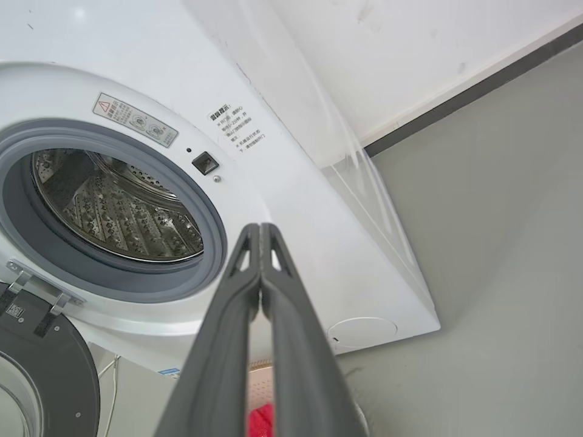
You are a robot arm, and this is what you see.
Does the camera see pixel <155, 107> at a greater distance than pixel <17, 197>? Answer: no
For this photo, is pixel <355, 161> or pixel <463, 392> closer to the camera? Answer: pixel <463, 392>
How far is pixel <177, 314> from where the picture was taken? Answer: 538 millimetres
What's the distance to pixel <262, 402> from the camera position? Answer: 584 millimetres
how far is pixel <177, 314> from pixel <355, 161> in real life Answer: 446 millimetres
